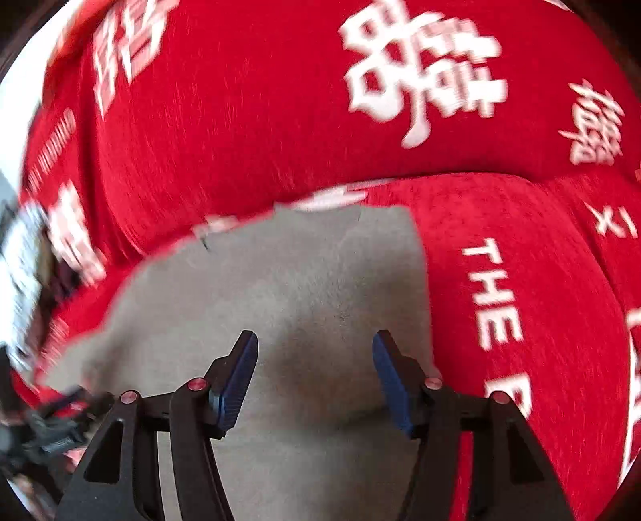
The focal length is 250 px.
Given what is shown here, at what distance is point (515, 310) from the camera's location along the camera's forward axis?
131 millimetres

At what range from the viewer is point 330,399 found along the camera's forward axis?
0.135 meters

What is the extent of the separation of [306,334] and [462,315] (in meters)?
0.112

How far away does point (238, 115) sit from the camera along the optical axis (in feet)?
0.735

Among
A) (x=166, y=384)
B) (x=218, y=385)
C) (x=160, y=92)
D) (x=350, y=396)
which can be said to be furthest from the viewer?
(x=160, y=92)

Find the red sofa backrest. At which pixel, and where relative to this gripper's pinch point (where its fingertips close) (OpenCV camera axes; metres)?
[261,100], offset (-0.058, -0.221, 0.083)

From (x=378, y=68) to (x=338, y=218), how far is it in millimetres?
167

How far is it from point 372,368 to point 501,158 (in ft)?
0.976

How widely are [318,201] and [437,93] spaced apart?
19.8cm

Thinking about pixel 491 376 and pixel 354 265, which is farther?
pixel 354 265

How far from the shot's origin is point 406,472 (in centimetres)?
9.1

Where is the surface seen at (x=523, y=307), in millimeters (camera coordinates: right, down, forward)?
(150, 25, 129)

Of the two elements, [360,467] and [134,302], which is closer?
[360,467]

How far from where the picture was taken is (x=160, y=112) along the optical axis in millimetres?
223

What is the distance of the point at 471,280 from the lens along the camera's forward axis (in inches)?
6.32

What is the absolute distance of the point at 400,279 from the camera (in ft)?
0.569

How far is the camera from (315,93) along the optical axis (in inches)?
7.95

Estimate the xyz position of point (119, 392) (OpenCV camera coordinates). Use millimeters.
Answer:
(-224, 137, 191)
